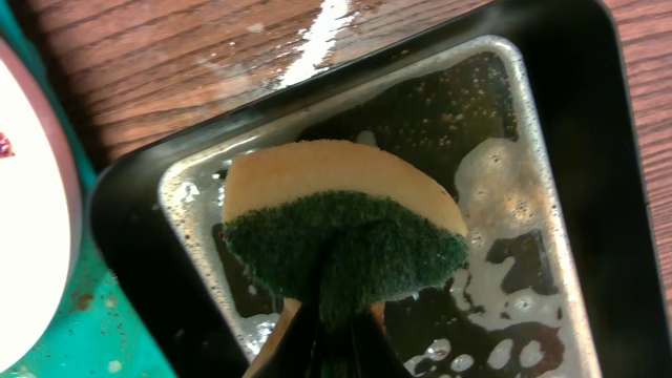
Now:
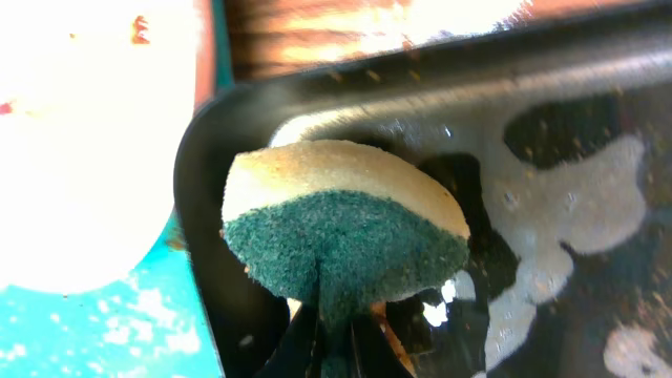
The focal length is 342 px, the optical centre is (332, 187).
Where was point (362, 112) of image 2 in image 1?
[200, 160]
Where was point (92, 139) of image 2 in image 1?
out of view
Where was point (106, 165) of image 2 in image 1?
out of view
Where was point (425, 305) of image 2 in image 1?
hidden
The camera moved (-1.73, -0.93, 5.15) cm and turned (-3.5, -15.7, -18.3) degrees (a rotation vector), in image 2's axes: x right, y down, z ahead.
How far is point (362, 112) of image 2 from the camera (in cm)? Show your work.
Same point in image 1: (200, 160)
Lens distortion: small
Without the rotation = (200, 160) rotated by (3.5, 15.7, 18.3) degrees = (315, 118)
Parallax in x = 315 − 362 = -47 px
Pixels from centre = 315 − 332 = -17 px
Depth = (focal length × move right − pixels from centre × move ahead) / parallax = (342 × (-1.73) − (-17) × 5.15) / (-47) = (-591.66 − (-87.55)) / (-47) = -504.11 / (-47) = 10.7 cm
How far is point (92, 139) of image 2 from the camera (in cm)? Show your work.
Same point in image 1: out of view, so can't triangulate
Depth ≈ 13.1 cm
